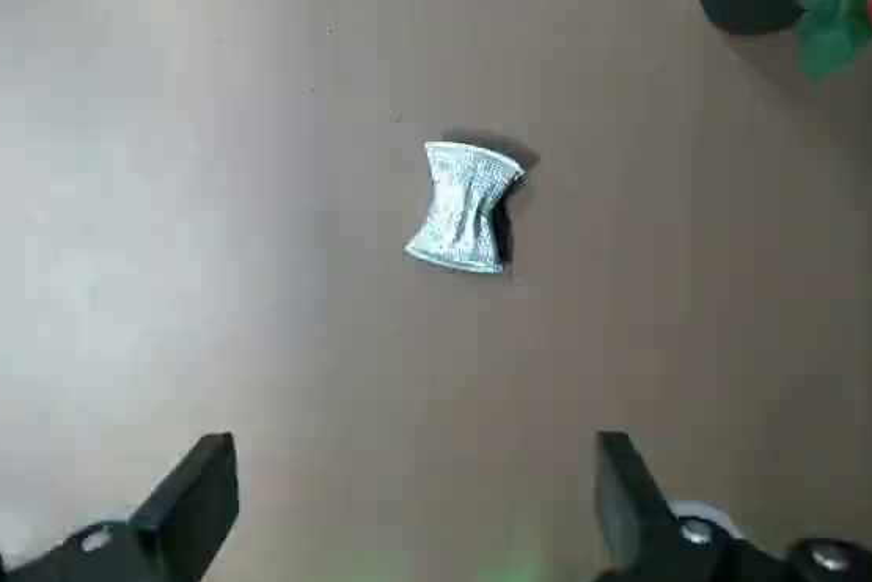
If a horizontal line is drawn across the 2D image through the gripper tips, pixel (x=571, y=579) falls below it.
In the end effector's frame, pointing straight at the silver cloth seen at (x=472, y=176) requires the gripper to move up.
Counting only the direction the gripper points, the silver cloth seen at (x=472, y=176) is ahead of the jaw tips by 41.4 cm.
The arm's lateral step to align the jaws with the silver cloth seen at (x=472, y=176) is 2.3 cm to the right.
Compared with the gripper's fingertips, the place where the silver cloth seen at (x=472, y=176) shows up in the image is higher.
